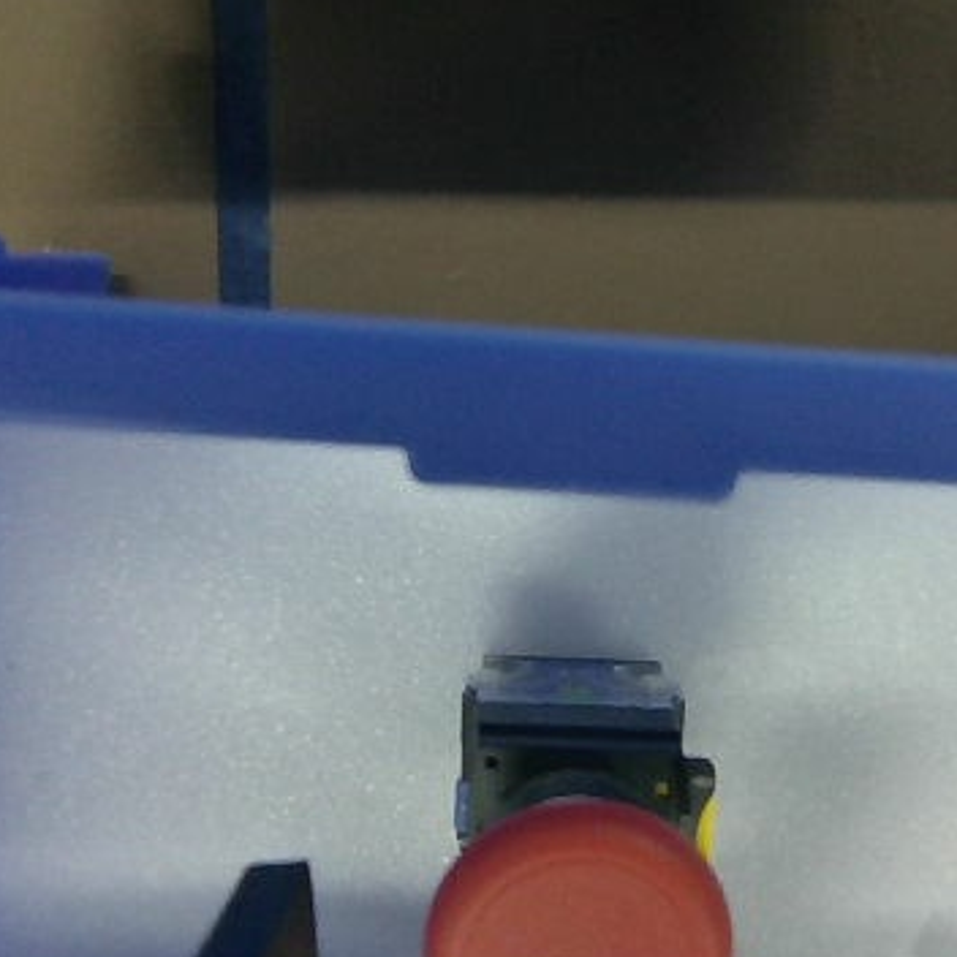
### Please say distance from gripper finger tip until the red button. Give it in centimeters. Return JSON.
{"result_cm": 2.1}

